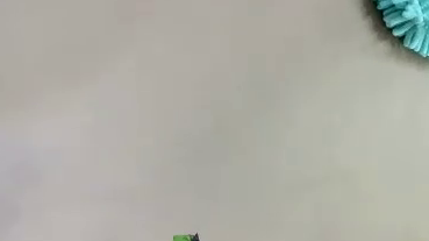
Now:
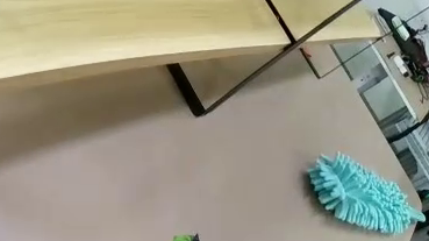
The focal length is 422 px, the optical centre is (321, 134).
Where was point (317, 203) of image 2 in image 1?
[382, 26]
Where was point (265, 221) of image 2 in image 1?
[311, 50]
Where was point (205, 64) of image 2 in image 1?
out of view
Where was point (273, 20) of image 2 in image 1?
out of view
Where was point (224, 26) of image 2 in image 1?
out of view
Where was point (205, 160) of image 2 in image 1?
out of view
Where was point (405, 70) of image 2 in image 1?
out of view
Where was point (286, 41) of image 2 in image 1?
out of view
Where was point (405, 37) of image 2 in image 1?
out of view
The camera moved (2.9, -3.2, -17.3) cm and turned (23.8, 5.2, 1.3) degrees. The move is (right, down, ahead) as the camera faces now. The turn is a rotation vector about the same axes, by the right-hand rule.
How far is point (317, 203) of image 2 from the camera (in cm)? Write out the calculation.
Same point in image 1: (382, 26)
Lens distortion: small
Corrected for the turn = (382, 26) rotated by (-23.8, -5.2, -1.3) degrees = (342, 204)
Disparity in x = 342 - 317 = 25 px
Pixels from centre = 342 - 321 = 21 px
Depth = (focal length × move right - pixels from centre × move ahead) / disparity = (422 × 2.9 - 21 × (-17.3)) / 25 = (1223.8 - (-363.3)) / 25 = 1587.1 / 25 = 63.5 cm
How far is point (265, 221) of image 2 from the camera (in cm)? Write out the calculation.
Same point in image 1: (311, 50)
Lens distortion: small
Corrected for the turn = (311, 50) rotated by (-23.8, -5.2, -1.3) degrees = (272, 229)
Disparity in y = 229 - 221 = 8 px, too small to triangulate
Depth by eye ≈ 51.9 cm
